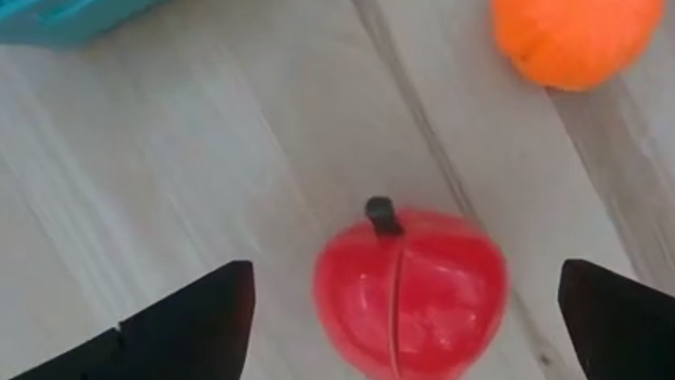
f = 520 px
Is the distance from the camera to the point at [606, 53] greater than the distance to the point at [284, 72]? Write 1 for yes and 0 for no. -> 0
Estimate how far from the lens the point at [74, 111] is. In centimeters, please. -> The point at [74, 111] sits about 19.3 centimeters away.
If I'm looking through this camera, how far away is the point at [629, 284]? In centimeters, please. -> Somewhere near 8.9 centimeters.
How far away from the viewer does the point at [640, 133] sit? In centimeters, please. -> Its depth is about 18.0 centimeters.
